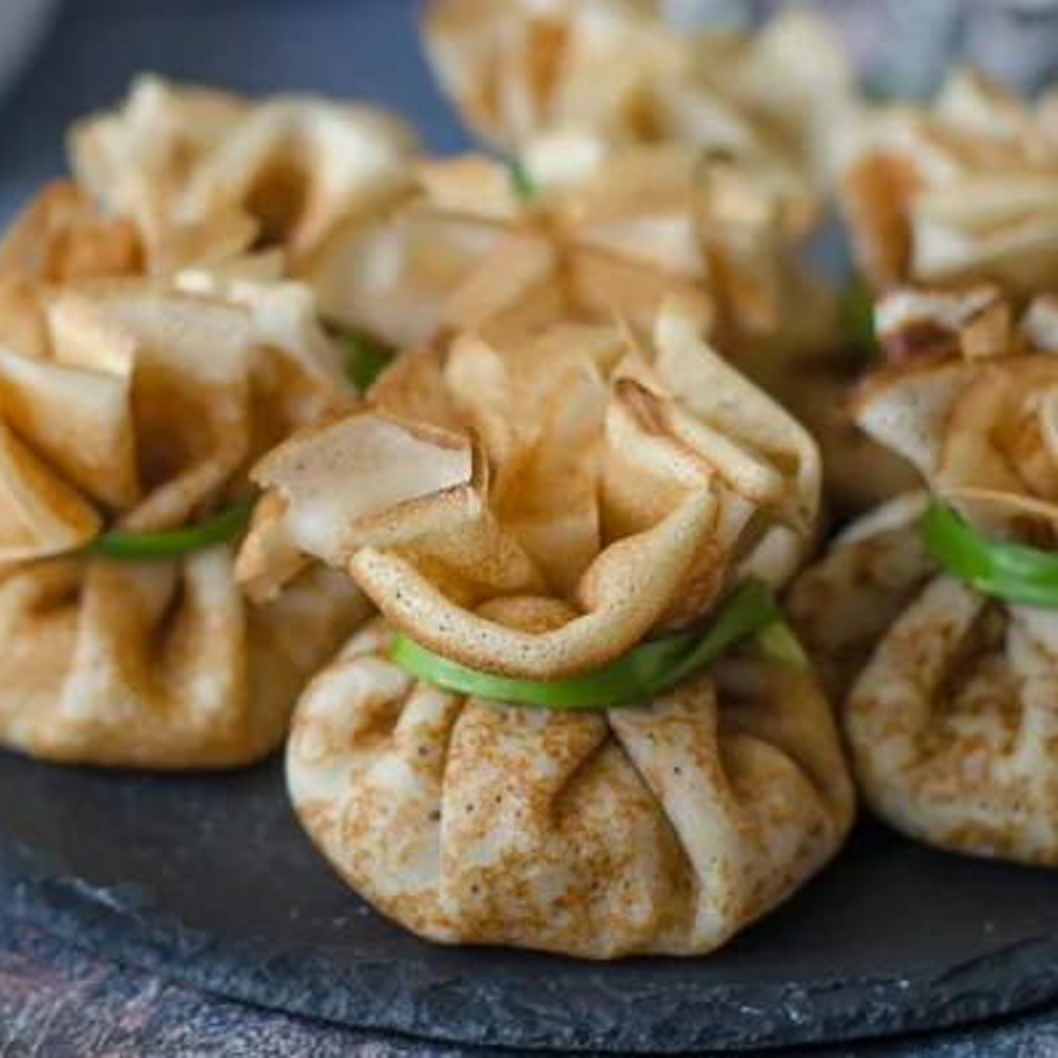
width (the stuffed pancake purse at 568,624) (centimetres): 7.9
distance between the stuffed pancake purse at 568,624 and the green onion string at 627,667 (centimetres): 2.1
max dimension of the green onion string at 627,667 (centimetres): 4.9
